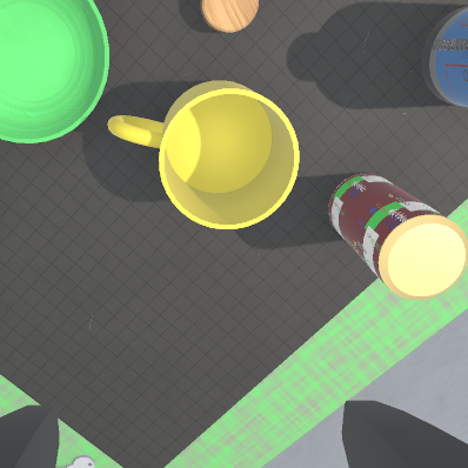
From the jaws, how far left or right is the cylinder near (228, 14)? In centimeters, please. 3.2 centimeters right
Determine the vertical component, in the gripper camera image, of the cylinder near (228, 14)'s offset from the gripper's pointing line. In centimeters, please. 8.1 centimeters up
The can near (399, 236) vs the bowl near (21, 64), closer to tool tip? the can
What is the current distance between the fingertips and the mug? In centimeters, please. 37.3 centimeters
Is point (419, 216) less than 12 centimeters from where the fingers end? no
